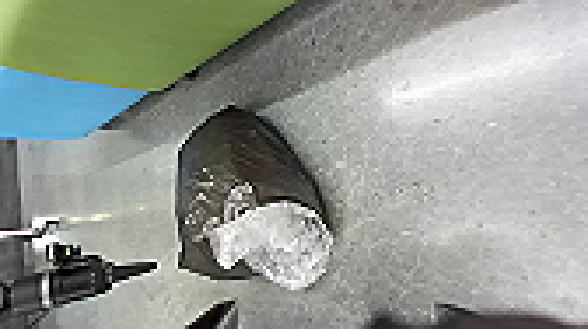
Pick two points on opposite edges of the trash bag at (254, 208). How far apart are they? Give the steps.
Real size ≈ 32.7 cm
Opposite edges: (250, 275), (261, 121)
Size in the image = √((261 - 250)² + (275 - 121)²) = 154 px
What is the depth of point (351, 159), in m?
0.597
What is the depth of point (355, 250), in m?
0.595
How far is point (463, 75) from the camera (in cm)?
48.2
